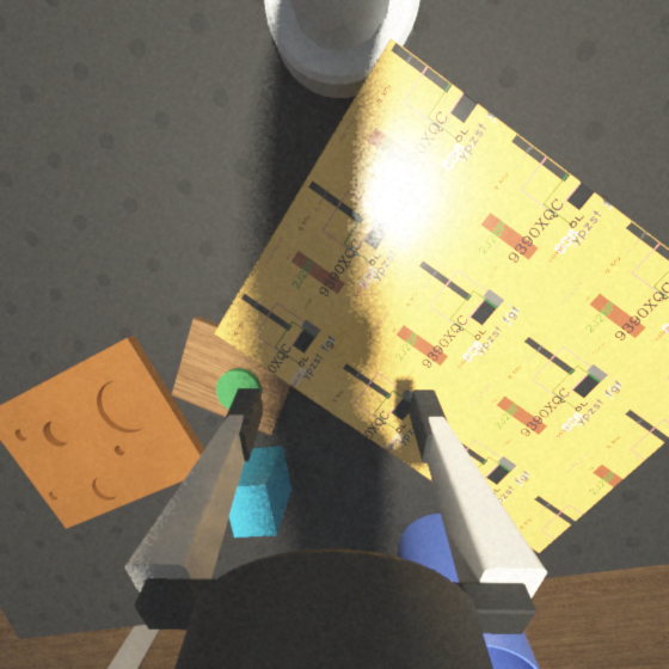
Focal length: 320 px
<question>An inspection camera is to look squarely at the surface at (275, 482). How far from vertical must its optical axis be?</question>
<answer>around 90°</answer>
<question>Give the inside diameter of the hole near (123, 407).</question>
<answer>around 2 in</answer>
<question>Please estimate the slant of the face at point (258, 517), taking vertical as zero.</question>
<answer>around 90°</answer>
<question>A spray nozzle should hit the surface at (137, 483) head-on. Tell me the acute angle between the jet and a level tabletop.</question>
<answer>around 90°</answer>
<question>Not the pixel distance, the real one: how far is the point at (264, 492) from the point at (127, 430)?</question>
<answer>around 6 in</answer>
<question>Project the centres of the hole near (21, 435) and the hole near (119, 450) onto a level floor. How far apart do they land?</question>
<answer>around 4 in</answer>
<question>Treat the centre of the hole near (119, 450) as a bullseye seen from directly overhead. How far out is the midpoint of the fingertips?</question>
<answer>around 9 in</answer>
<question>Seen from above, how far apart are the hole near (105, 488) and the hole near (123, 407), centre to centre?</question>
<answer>around 3 in</answer>
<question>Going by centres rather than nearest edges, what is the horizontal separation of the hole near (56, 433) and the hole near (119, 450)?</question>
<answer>around 2 in</answer>
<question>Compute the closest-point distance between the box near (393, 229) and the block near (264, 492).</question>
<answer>around 3 in</answer>
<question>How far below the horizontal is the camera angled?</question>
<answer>around 76°</answer>
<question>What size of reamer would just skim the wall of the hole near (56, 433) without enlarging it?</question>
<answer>around 1 in</answer>
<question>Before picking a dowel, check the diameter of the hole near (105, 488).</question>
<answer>around 1 in</answer>
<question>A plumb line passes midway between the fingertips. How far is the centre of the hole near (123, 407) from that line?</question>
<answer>around 8 in</answer>
